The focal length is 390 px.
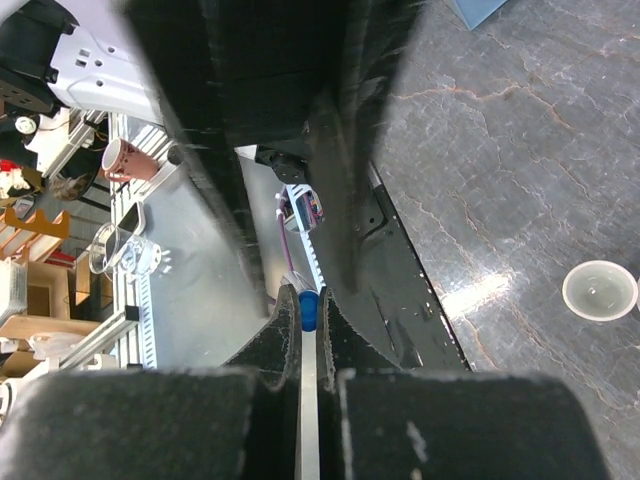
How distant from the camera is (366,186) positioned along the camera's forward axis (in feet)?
0.48

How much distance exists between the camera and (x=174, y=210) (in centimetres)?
73.2

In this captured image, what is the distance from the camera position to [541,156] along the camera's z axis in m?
0.37

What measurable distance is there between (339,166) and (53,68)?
339 millimetres

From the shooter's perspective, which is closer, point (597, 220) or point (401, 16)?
point (401, 16)

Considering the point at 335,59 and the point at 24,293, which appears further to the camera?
the point at 24,293

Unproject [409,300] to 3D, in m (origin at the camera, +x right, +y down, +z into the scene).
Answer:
(0.096, 0.063, 0.411)

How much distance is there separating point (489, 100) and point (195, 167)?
0.39 meters

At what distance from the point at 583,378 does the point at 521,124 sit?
0.24 m

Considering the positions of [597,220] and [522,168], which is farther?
[522,168]

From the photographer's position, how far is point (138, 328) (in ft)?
2.29

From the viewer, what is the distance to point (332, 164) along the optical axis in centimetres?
14.5

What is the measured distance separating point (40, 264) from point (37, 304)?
26.2 centimetres

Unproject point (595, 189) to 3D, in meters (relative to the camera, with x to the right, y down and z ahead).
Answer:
(0.241, -0.044, 0.336)

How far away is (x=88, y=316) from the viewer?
2.28m

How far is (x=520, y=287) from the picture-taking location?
352 mm

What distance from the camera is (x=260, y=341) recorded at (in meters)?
0.09
